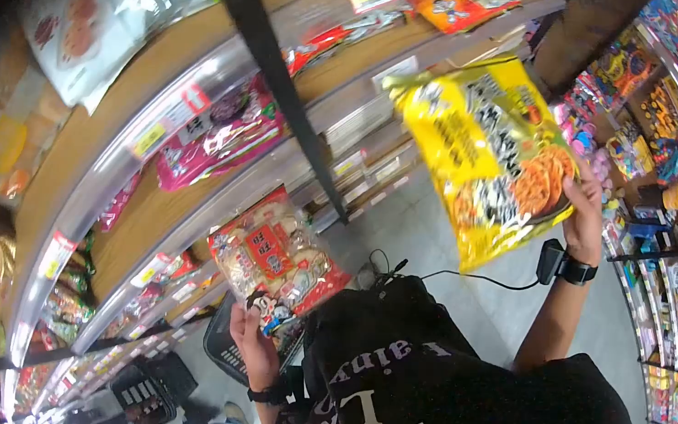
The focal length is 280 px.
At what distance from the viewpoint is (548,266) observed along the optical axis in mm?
332

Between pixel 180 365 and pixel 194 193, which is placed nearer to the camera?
pixel 194 193

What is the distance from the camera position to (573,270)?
0.303m

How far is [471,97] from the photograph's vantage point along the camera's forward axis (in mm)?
294

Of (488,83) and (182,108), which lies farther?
(488,83)

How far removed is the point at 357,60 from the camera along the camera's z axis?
43.0cm

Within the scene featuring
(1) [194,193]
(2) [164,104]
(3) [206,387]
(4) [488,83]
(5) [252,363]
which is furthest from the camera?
(3) [206,387]

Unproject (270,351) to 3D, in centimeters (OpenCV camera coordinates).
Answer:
(-11.7, 22.9, 41.7)

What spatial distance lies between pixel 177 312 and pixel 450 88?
113.3 cm

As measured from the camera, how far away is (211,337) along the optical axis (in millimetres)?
1035

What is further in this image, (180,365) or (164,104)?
(180,365)

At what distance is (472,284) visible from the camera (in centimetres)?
145.4

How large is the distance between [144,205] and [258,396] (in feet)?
1.358

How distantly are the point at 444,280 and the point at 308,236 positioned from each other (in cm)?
123.5

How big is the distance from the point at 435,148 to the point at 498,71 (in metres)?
0.145

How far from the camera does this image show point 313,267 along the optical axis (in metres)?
0.426

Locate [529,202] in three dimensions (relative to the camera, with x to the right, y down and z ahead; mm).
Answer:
(226, -12, 279)

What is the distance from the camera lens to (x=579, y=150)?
4.066ft

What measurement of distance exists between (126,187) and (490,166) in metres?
0.635

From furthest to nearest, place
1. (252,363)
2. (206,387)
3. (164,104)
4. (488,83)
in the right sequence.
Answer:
(206,387) > (252,363) > (488,83) > (164,104)

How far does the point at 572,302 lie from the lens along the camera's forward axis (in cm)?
29.7

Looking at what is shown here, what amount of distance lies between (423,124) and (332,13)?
21.5 cm

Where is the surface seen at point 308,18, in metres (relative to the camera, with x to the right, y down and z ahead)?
(-0.048, -0.277, 0.333)
